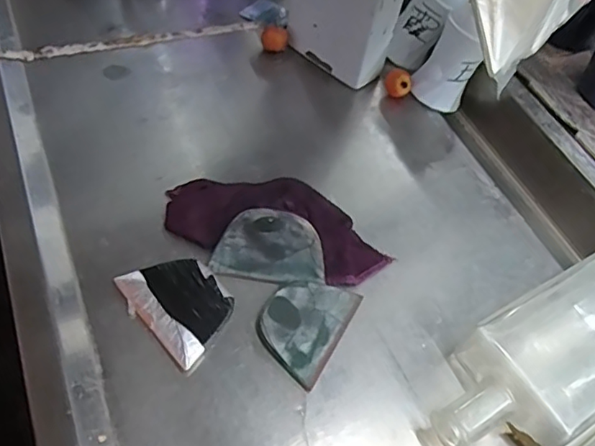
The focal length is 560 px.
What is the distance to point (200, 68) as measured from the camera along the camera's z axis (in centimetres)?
58.1

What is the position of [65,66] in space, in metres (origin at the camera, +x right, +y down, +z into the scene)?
(-0.229, -0.155, 0.558)

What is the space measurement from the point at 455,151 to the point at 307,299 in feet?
0.807

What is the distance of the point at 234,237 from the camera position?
43.2 cm

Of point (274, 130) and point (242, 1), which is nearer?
point (274, 130)

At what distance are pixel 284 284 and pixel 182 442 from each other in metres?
0.132

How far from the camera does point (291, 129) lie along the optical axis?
554mm

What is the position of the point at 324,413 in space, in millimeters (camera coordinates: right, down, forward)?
(18, 127, 376)

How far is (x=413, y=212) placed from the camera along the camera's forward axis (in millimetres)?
499

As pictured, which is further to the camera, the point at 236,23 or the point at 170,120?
the point at 236,23

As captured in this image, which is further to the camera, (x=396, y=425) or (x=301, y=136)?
(x=301, y=136)

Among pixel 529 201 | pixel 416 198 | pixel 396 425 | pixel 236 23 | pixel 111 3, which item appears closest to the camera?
pixel 396 425

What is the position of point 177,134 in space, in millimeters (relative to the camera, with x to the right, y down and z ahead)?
(-110, -81, 517)

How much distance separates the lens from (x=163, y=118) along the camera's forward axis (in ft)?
1.733

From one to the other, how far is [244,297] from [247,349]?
0.042 metres

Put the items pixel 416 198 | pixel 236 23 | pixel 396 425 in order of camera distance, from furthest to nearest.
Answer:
pixel 236 23 > pixel 416 198 > pixel 396 425

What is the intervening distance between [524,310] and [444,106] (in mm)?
265

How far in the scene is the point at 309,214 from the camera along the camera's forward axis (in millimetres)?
445

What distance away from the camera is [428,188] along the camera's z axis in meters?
0.524

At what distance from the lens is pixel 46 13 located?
0.680m

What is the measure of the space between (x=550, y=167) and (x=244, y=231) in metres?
0.615

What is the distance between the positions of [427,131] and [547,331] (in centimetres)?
25.4

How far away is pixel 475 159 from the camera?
1.845 ft
